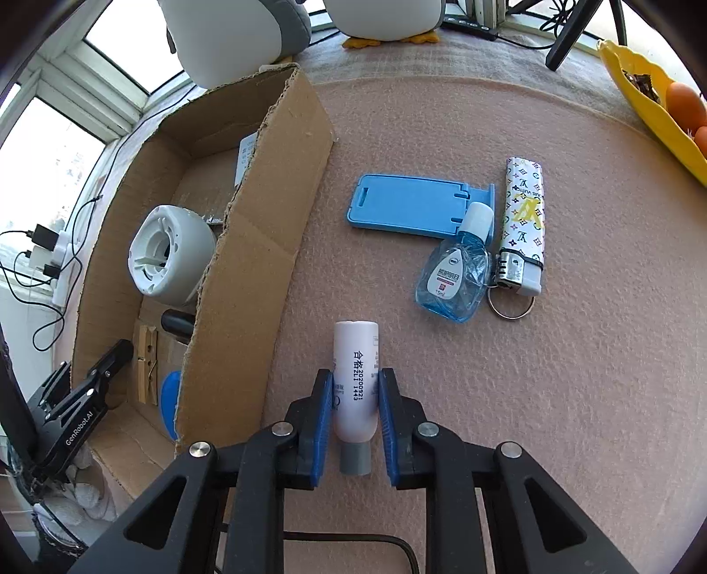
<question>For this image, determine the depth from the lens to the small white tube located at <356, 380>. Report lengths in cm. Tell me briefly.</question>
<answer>The depth is 11.1 centimetres.</answer>
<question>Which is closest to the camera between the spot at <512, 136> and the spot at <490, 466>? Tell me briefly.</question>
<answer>The spot at <490, 466> is nearer.</answer>
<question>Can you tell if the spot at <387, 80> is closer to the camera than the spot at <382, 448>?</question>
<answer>nope</answer>
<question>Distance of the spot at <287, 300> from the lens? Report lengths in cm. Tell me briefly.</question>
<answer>The depth is 14.9 centimetres.</answer>
